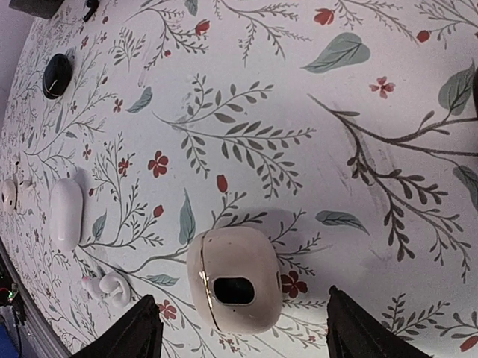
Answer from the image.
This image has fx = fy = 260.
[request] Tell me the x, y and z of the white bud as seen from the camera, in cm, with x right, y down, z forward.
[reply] (-9.7, 8.1, 15.9)
